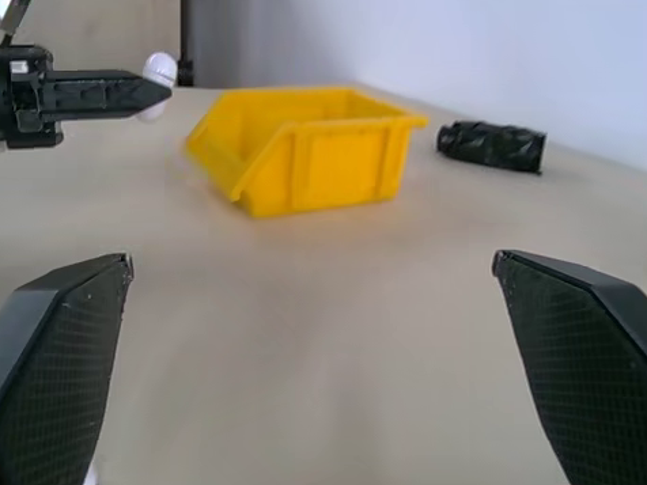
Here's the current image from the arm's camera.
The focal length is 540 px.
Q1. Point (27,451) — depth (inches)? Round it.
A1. about 2 inches

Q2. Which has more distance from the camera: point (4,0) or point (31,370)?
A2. point (4,0)

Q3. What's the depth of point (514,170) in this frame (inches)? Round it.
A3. about 24 inches

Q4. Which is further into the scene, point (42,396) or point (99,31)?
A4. point (99,31)

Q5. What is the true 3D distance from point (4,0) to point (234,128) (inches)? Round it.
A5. about 9 inches

